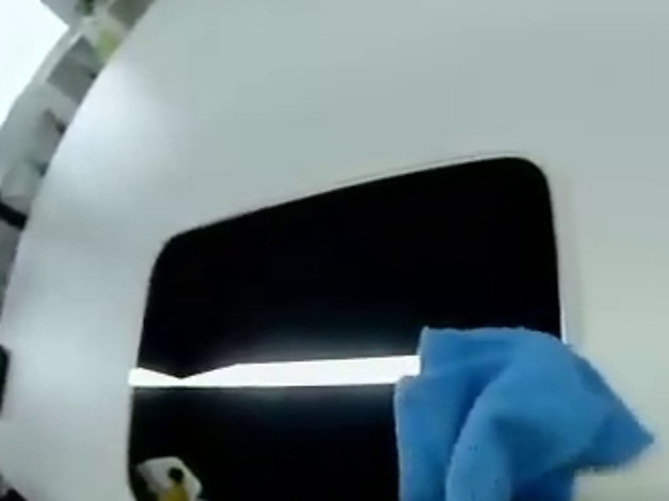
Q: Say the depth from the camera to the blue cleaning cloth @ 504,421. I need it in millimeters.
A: 90 millimeters.
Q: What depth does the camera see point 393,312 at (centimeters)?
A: 15.5 centimeters.
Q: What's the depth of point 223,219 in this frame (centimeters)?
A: 23.6 centimeters.
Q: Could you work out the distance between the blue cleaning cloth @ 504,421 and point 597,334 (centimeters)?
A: 5.4 centimeters.
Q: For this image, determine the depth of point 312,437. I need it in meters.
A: 0.152 meters.
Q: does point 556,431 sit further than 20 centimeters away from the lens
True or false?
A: False.
